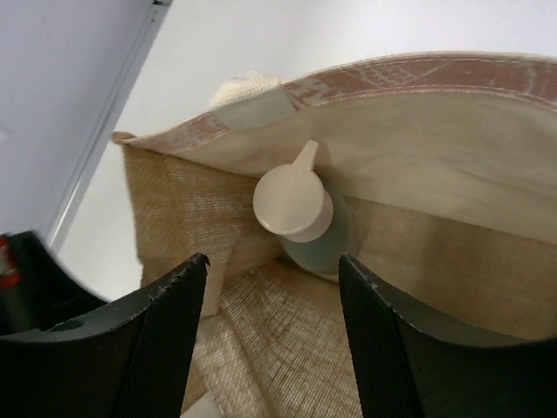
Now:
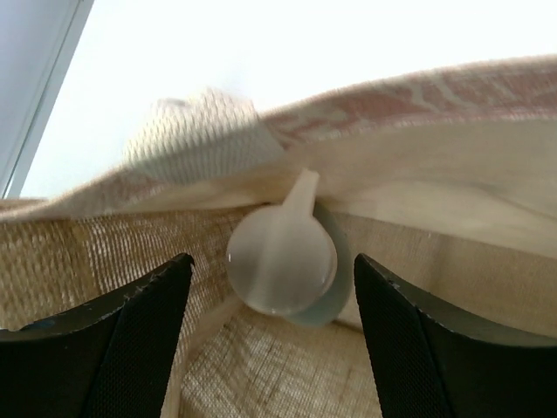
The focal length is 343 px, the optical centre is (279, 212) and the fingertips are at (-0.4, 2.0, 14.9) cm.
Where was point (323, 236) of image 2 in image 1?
[318, 184]
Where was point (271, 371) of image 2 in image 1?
[284, 316]
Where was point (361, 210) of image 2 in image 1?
[366, 194]
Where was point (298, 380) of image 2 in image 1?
[305, 325]
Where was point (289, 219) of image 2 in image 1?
[297, 171]
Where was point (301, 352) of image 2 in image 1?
[309, 304]
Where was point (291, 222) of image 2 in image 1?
[298, 172]
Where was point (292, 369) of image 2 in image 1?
[301, 316]
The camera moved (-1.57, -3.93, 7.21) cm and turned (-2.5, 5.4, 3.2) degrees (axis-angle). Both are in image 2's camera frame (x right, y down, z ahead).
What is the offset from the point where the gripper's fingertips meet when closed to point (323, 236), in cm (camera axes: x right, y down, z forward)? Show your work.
Match in image 1: (318, 184)
Lens distortion: small
Corrected for the turn = (318, 184) rotated by (2.5, -5.4, -3.2) degrees = (284, 168)
Shift in y = 168 − 236 = -68 px
Pixels from centre = 168 − 212 = -44 px
Depth = (focal length × move down − pixels from centre × move ahead) ÷ shift = (343 × (-3.93) − (-44) × 7.21) ÷ (-68) = (-1347.99 − (-317.24)) ÷ (-68) = -1030.75 ÷ (-68) = 15.2 cm
Right of the camera = (x − centre x) × depth ÷ focal length = (323 − 279) × 15.2 ÷ 343 = 1.9 cm
Down from the camera = (y − centre y) × depth ÷ focal length = (236 − 212) × 15.2 ÷ 343 = 1.1 cm
Offset = (right, down, depth) − fingertips = (1.9, 1.1, 15.2) − (-0.4, 2.0, 14.9) = (2.3, -0.9, 0.3) cm
Would closing now pinch that exact spot? maybe
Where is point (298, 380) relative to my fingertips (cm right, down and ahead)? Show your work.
Match in image 1: (305, 325)
Lens distortion: small
Corrected for the turn = (305, 325) rotated by (2.5, -5.4, -3.2) degrees = (278, 308)
Shift in y = 308 − 380 = -72 px
Pixels from centre = 308 − 212 = 96 px
Depth = (focal length × move down − pixels from centre × move ahead) ÷ shift = (343 × (-3.93) − 96 × 7.21) ÷ (-72) = (-1347.99 − 692.16) ÷ (-72) = -2040.15 ÷ (-72) = 28.3 cm
Right of the camera = (x − centre x) × depth ÷ focal length = (298 − 279) × 28.3 ÷ 343 = 1.6 cm
Down from the camera = (y − centre y) × depth ÷ focal length = (380 − 212) × 28.3 ÷ 343 = 13.9 cm
Offset = (right, down, depth) − fingertips = (1.6, 13.9, 28.3) − (-0.4, 2.0, 14.9) = (2.0, 11.9, 13.4) cm
Would closing now pinch that exact spot? no
